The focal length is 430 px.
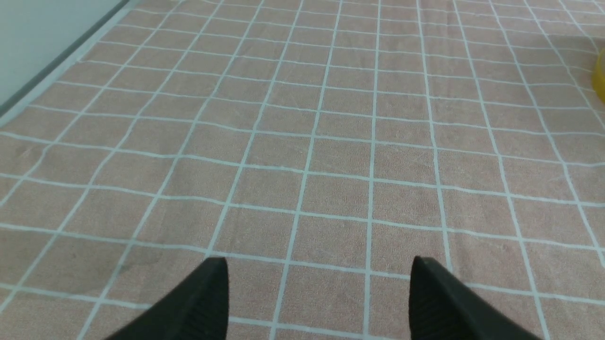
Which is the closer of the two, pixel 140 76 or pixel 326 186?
pixel 326 186

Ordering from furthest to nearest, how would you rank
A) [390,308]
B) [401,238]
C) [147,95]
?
[147,95], [401,238], [390,308]

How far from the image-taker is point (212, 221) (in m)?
0.27

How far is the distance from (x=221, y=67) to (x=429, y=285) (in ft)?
1.17

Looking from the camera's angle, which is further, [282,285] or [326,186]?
[326,186]

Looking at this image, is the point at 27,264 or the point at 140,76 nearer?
the point at 27,264

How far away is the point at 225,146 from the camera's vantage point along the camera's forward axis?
32.5 centimetres

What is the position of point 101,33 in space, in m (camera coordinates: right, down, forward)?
(-0.216, -0.150, 0.456)

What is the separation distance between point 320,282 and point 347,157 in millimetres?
112

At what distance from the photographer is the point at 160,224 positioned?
266 mm

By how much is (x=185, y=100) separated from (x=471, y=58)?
0.29 metres

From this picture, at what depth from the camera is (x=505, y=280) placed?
24.8cm

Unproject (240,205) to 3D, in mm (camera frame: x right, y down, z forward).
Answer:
(-43, 20, 281)

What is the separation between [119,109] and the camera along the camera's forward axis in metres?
0.35

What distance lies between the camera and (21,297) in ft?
0.74

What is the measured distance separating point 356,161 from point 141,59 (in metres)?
0.24

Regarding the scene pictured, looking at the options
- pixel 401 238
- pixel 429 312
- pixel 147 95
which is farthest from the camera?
pixel 147 95

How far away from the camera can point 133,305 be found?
225 millimetres

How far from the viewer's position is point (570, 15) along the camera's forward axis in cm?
54.8

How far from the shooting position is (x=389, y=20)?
1.677ft

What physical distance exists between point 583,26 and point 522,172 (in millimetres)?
328

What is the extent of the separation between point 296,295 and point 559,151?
0.24 metres

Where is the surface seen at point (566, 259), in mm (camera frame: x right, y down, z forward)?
(159, 51, 261)
